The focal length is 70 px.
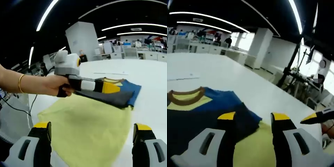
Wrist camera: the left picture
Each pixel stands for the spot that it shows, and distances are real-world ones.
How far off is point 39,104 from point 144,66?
860 mm

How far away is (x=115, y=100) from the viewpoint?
24.0 cm

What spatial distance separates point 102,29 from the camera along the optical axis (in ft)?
13.651

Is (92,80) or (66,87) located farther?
(66,87)

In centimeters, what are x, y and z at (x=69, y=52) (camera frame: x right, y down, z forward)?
(-73.3, -161.3, 354.6)

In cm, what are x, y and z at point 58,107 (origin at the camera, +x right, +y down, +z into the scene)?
(-11.9, 10.8, 32.3)

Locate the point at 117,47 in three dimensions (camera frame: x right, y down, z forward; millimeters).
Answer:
(1098, -1244, 2060)

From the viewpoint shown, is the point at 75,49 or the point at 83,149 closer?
the point at 83,149

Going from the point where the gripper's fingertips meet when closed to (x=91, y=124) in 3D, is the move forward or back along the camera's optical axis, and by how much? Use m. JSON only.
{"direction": "forward", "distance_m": 0.070}

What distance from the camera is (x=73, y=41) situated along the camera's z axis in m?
3.053

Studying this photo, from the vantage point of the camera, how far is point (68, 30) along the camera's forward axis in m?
2.877

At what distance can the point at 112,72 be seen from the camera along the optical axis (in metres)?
0.530

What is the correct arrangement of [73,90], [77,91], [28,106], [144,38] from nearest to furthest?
[73,90]
[77,91]
[28,106]
[144,38]

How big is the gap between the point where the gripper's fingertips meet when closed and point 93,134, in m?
0.077

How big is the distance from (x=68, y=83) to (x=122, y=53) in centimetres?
241.5

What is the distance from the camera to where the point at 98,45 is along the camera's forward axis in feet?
10.819

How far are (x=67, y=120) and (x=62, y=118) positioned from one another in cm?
2.7

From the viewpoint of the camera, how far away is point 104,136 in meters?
0.144

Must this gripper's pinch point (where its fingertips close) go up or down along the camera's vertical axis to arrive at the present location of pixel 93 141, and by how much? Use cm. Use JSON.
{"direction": "down", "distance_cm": 7.6}

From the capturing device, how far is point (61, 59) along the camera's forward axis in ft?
0.612

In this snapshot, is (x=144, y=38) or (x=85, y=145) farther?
(x=144, y=38)

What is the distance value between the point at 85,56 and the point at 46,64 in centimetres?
385.9

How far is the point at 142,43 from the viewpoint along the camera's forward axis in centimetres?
387.8

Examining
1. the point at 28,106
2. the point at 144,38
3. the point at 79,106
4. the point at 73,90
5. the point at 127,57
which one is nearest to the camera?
the point at 73,90

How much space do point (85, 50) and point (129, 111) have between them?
3.112 metres

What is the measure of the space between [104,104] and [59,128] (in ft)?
0.592

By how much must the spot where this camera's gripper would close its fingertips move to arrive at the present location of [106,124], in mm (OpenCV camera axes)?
(38, 47, 56)
